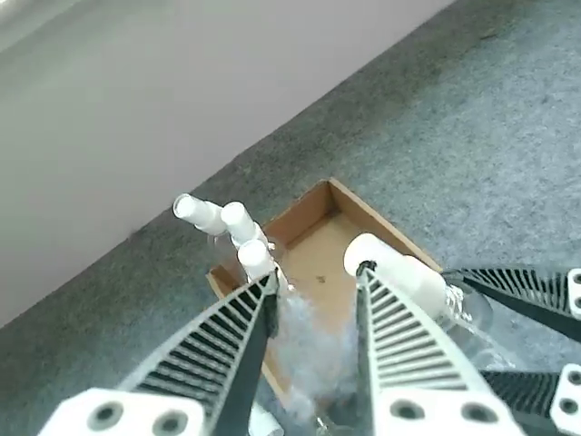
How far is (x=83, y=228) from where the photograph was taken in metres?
0.478

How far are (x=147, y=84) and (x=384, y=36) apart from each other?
0.313 m

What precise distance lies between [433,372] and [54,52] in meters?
0.411

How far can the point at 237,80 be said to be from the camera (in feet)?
1.551

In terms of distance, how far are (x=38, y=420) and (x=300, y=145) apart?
40.1 centimetres

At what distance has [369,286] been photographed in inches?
4.67

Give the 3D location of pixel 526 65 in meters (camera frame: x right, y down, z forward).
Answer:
(0.259, -0.166, 0.451)

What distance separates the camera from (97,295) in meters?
0.473

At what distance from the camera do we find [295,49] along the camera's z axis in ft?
1.601

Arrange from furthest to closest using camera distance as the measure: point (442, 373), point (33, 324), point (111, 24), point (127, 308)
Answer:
point (33, 324), point (127, 308), point (111, 24), point (442, 373)

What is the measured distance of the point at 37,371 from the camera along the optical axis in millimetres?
438

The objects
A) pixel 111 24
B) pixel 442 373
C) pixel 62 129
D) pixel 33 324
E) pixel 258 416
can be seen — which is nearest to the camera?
pixel 442 373

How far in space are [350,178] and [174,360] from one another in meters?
0.373

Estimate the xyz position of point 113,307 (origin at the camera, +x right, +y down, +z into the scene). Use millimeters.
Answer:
(-194, 99, 454)

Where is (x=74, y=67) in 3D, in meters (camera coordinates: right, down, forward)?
(-0.200, -0.139, 0.383)

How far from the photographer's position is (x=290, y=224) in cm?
40.6

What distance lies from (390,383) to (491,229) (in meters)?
0.314

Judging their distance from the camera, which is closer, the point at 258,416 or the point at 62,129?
the point at 258,416

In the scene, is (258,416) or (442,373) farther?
(258,416)

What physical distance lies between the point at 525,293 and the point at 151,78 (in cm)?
38.8

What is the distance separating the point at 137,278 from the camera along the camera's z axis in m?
0.468

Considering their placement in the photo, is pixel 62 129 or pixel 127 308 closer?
pixel 62 129

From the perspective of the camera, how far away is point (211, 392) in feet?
0.282
